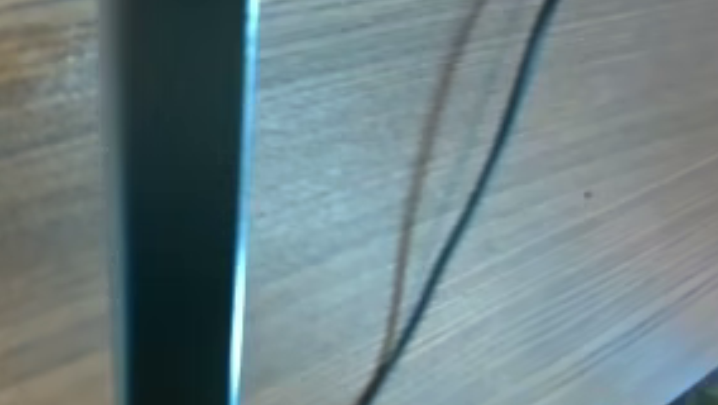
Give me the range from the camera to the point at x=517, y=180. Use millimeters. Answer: about 313 millimeters
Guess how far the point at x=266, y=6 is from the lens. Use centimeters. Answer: about 18.1 centimeters
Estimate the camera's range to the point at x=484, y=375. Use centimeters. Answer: about 39.5 centimeters
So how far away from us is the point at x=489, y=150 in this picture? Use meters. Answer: about 0.286 meters
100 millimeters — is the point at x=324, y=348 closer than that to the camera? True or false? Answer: false
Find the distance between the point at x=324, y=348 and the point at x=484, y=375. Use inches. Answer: about 5.4 inches
